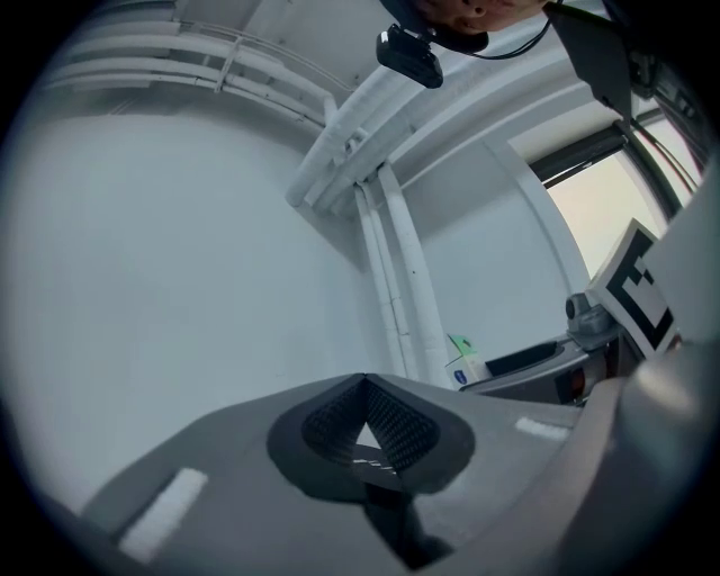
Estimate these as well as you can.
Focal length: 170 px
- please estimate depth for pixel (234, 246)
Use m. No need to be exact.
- 0.65 metres
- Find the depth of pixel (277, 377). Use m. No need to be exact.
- 0.61 metres
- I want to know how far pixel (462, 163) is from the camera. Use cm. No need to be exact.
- 68 centimetres
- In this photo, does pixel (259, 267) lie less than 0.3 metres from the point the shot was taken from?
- nope
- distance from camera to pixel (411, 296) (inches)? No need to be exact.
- 28 inches
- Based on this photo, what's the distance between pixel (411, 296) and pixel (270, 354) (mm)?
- 642 millimetres
